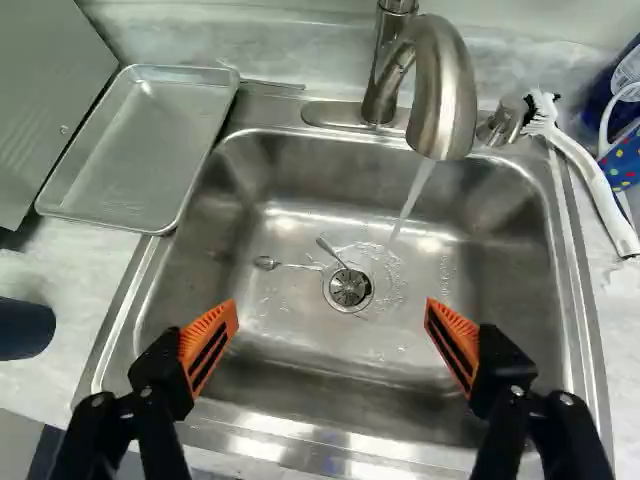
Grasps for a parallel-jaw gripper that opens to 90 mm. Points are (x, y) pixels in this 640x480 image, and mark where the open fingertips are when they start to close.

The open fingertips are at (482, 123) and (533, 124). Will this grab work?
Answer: Yes

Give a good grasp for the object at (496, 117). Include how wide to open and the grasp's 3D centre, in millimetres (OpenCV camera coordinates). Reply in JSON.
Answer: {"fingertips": [[478, 118], [534, 126]], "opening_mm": 85, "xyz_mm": [271, -194, 358]}

